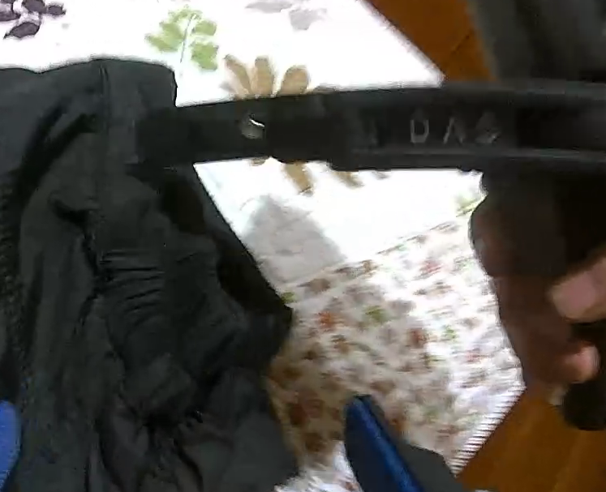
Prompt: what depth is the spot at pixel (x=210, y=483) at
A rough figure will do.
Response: The camera is 18 centimeters from the spot at pixel (x=210, y=483).

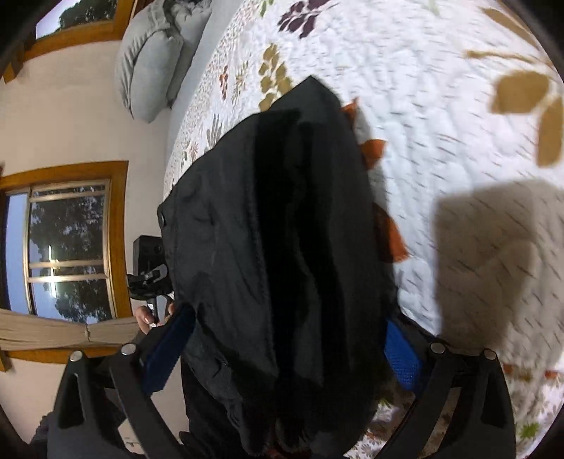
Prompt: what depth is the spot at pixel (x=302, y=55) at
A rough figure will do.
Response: The camera is 12 centimeters from the spot at pixel (x=302, y=55).

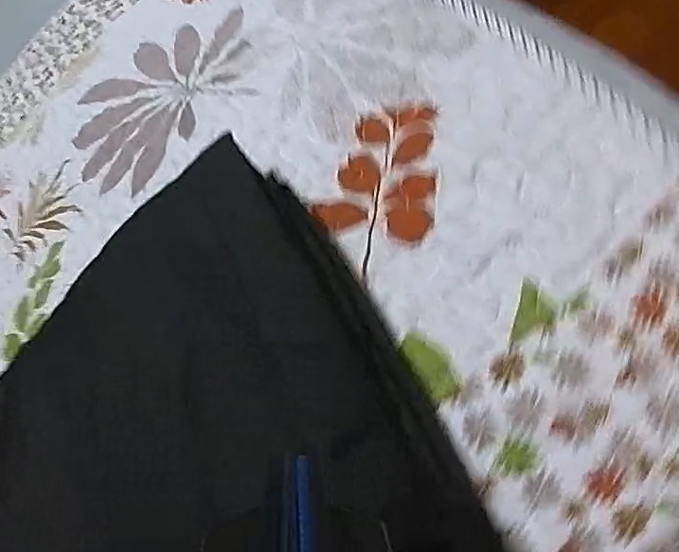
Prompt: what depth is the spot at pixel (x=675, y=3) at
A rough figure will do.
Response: The camera is 78 centimeters from the spot at pixel (x=675, y=3).

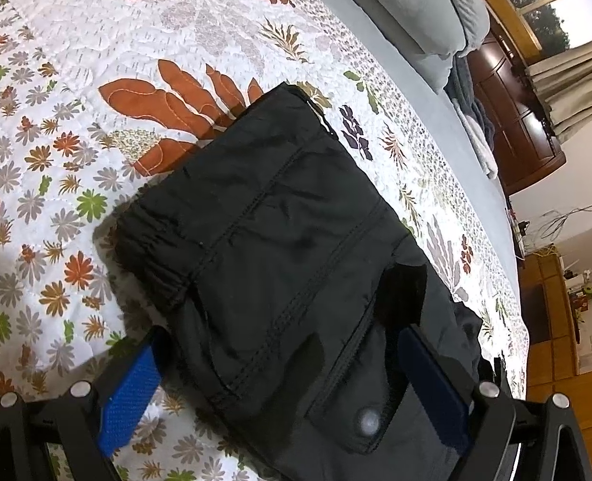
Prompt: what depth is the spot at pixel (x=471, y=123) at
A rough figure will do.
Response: The camera is 113 centimeters from the spot at pixel (x=471, y=123).

